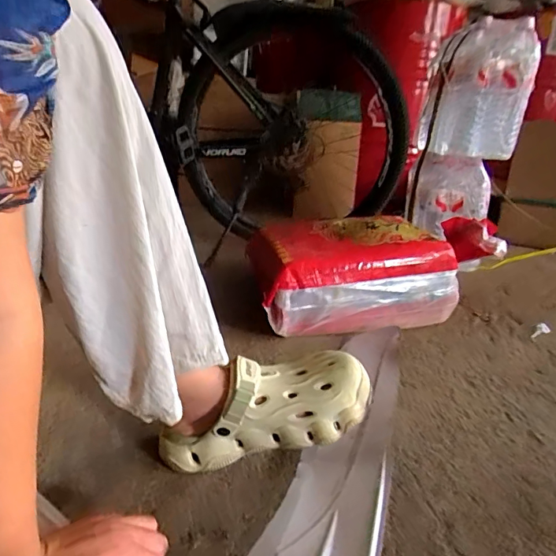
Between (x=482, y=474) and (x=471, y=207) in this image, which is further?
(x=471, y=207)

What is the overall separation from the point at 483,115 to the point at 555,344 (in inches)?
22.32

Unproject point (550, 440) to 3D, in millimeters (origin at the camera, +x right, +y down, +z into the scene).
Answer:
(388, 231, 629)

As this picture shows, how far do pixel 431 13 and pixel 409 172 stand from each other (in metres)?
0.780

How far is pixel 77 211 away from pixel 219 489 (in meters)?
0.366

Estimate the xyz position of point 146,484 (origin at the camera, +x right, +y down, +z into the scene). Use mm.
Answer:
(-152, 239, 511)

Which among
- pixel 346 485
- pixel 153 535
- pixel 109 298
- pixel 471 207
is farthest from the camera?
pixel 471 207

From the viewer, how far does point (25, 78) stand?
8.76 inches

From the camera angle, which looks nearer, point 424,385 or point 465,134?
point 424,385

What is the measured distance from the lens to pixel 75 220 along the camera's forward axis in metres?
0.315

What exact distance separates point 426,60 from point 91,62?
1842 mm

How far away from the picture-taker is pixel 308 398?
0.495m

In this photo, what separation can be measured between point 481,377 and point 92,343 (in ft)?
2.145

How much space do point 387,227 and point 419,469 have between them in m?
0.543

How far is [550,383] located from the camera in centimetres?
76.0

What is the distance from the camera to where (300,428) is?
0.498 metres

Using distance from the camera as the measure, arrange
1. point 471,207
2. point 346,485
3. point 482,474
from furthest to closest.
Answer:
point 471,207
point 482,474
point 346,485

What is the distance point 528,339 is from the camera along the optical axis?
0.891 meters

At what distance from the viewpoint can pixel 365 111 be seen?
185.5cm

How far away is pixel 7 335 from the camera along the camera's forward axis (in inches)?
10.23

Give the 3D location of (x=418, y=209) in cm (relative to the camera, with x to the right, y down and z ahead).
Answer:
(40.9, -19.8, 128.1)

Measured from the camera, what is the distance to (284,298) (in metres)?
0.814
